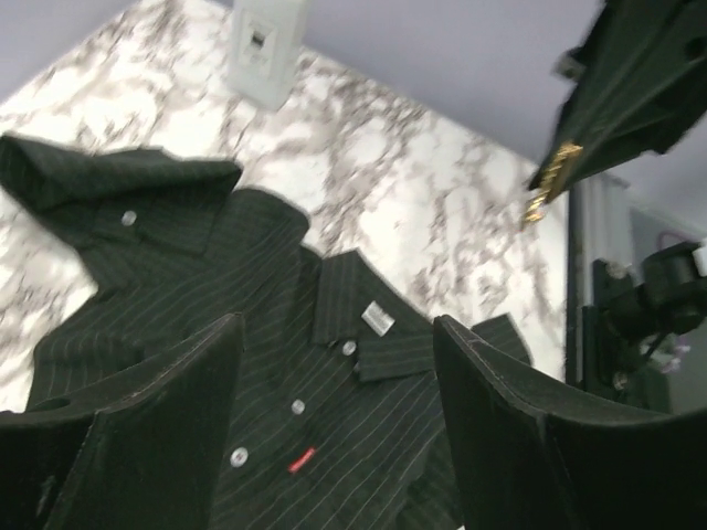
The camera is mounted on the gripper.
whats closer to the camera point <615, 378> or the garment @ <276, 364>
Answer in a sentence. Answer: Measured from the camera, the closer of point <615, 378> and the garment @ <276, 364> is the garment @ <276, 364>.
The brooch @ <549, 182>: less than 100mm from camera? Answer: No
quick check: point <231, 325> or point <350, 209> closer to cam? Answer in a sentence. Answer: Of point <231, 325> and point <350, 209>, nearest the camera position is point <231, 325>.
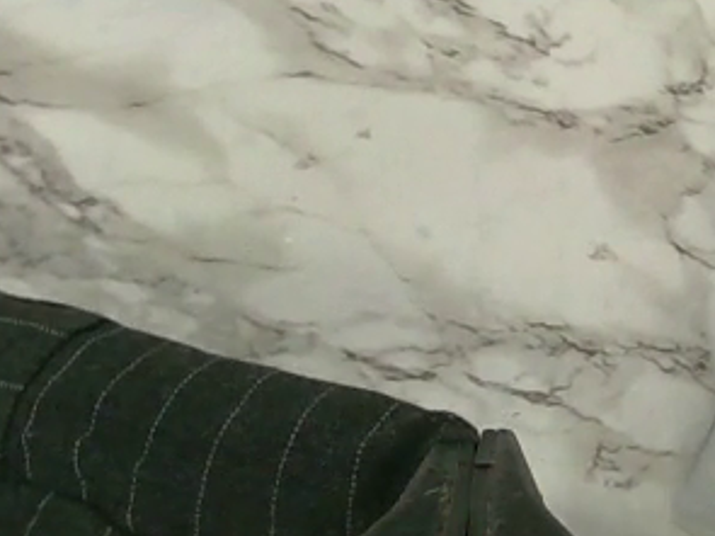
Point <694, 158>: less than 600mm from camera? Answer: Yes
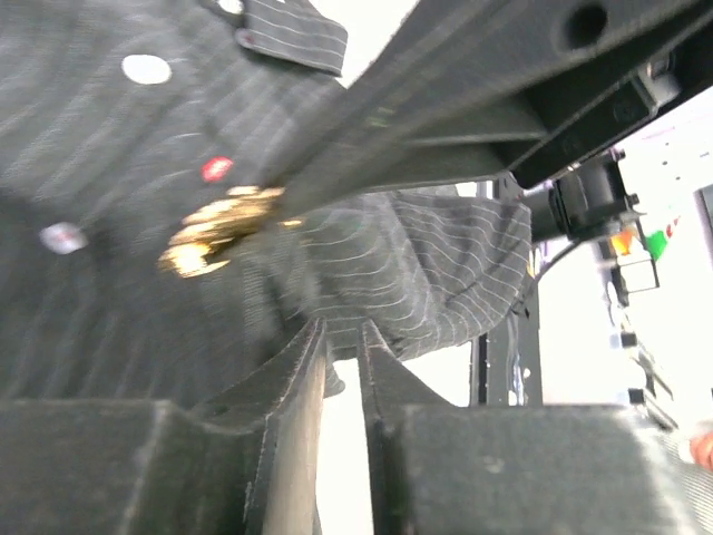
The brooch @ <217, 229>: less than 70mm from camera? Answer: No
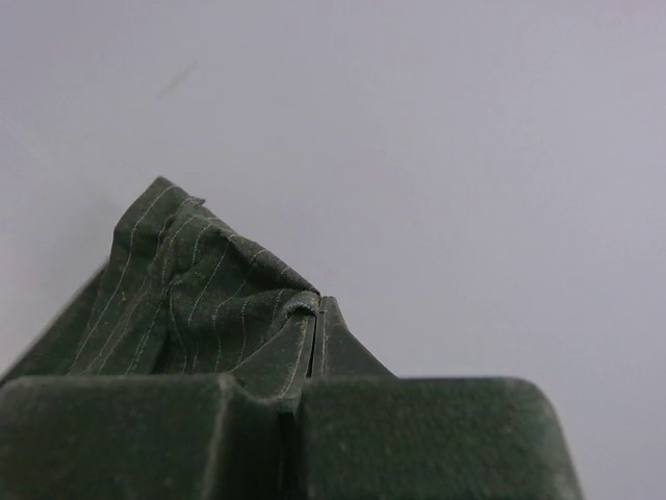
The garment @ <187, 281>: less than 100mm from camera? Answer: No
